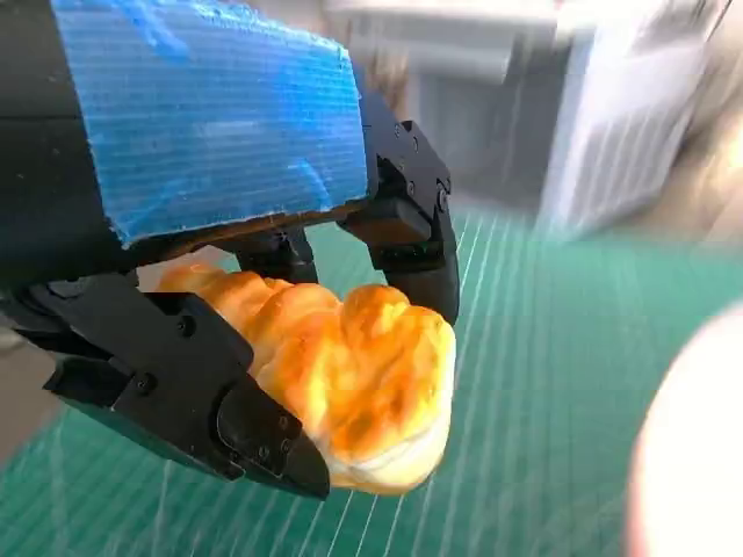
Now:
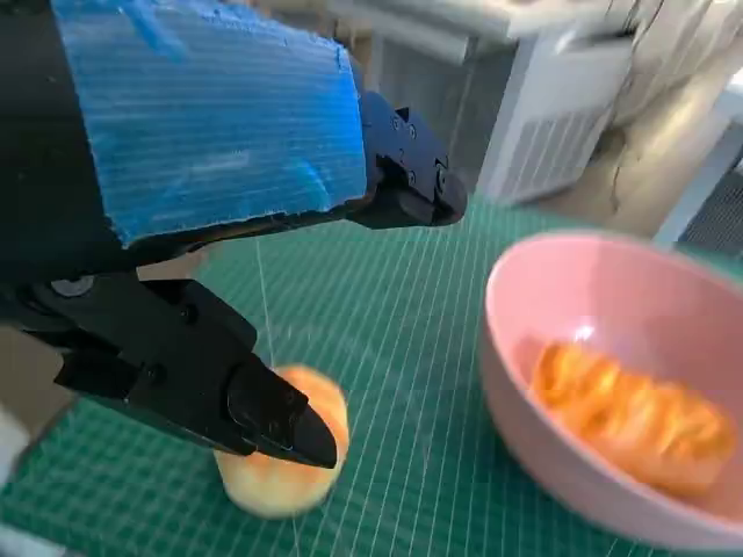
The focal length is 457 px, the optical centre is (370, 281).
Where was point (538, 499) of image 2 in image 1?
out of view
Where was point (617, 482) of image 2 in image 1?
out of view
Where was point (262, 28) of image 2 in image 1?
on the gripper
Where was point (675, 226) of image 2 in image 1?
out of view
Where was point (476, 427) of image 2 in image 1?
out of view
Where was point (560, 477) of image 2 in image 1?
out of view
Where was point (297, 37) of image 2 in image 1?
on the gripper
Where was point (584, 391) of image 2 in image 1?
out of view
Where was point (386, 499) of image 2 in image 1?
out of view
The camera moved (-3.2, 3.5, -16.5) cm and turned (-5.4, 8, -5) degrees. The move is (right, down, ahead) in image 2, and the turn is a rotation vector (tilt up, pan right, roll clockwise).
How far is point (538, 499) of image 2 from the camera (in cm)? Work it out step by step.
Same point in image 1: out of view, so can't triangulate
Depth: about 26.4 cm
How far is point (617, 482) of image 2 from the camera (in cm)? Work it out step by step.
Same point in image 1: out of view, so can't triangulate
Depth: about 17.0 cm
